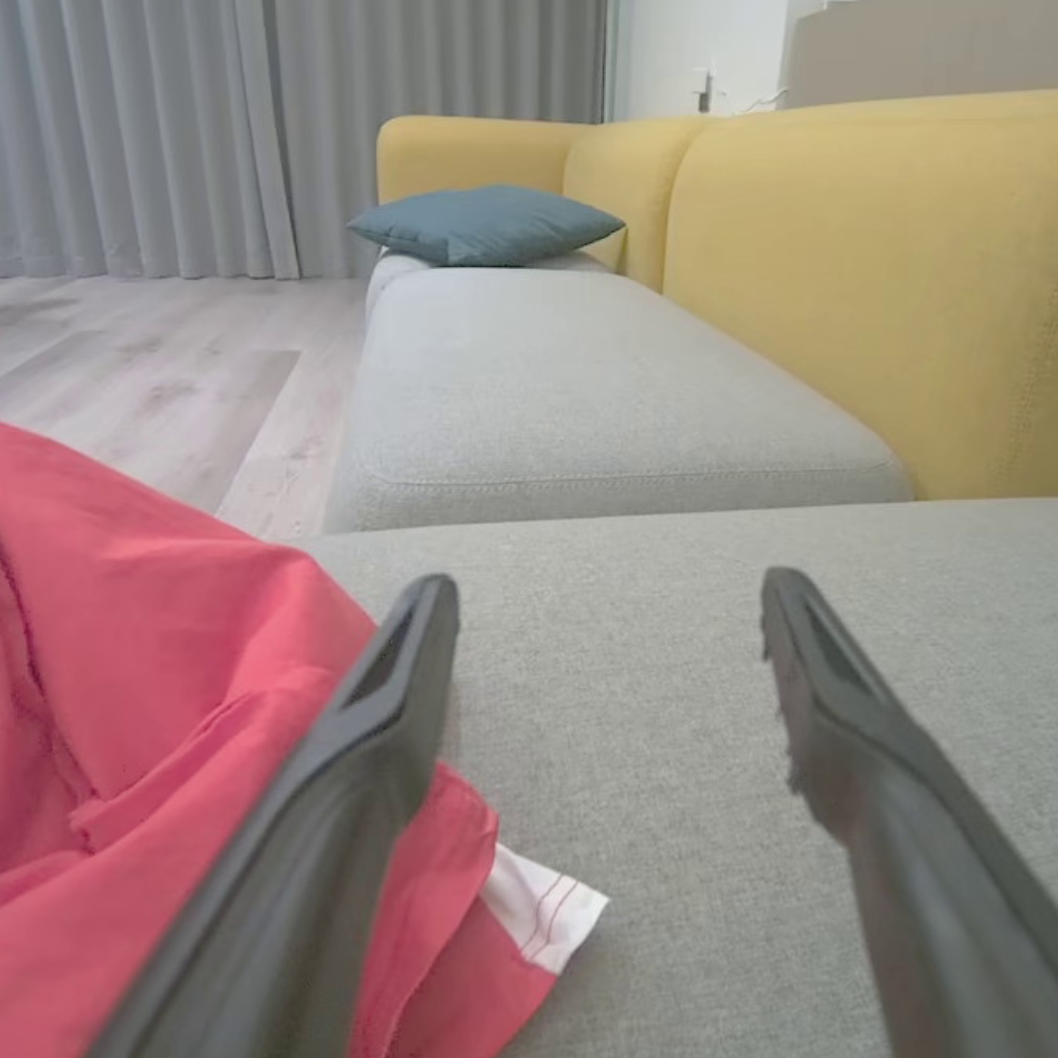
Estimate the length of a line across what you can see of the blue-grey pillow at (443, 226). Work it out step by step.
Actual size ≈ 64.9 cm
Opposite edges: (348, 226), (622, 226)
Size in the image = 622 − 348 = 274 px
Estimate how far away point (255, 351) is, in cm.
228.2
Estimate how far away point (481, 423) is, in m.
0.721
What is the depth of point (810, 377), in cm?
103.1
